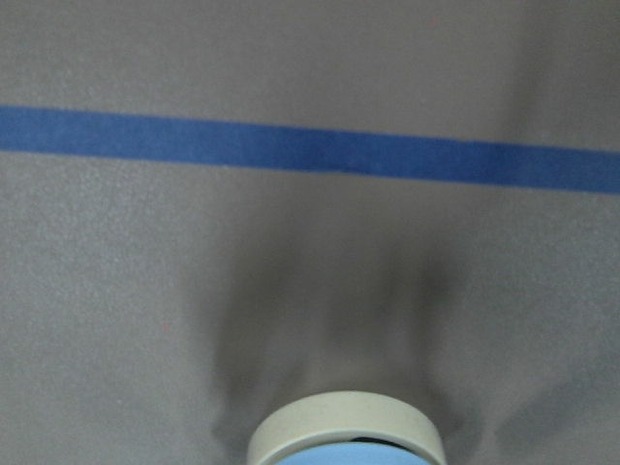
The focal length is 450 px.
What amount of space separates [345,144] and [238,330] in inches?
2.55

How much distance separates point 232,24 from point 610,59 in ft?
0.271

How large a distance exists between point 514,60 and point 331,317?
0.081 meters

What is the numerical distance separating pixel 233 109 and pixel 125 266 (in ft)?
0.178

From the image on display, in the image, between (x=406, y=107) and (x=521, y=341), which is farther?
(x=521, y=341)

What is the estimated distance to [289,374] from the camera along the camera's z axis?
14.4cm

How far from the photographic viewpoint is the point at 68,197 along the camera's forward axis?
0.114 meters

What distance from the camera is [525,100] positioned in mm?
102

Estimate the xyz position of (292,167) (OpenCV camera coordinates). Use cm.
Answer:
(-0.4, -1.6, 11.0)

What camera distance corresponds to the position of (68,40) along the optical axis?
0.096m

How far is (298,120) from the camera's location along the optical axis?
10.5cm

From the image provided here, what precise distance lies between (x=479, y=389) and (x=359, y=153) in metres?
0.092

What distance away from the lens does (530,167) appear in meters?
0.110

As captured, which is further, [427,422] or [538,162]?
[427,422]

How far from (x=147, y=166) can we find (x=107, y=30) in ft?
0.100

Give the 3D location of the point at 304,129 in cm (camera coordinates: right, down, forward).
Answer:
(-0.1, -2.5, 10.6)

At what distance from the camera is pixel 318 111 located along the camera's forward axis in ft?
0.340

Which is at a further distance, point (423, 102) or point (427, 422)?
point (427, 422)

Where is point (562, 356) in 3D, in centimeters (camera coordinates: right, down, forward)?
(7.9, 3.8, 14.1)

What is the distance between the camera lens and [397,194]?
11.4 cm

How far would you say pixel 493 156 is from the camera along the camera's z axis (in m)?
0.109

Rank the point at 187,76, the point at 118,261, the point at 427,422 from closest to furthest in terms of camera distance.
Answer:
the point at 187,76 → the point at 118,261 → the point at 427,422

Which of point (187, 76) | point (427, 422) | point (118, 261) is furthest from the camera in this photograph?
point (427, 422)
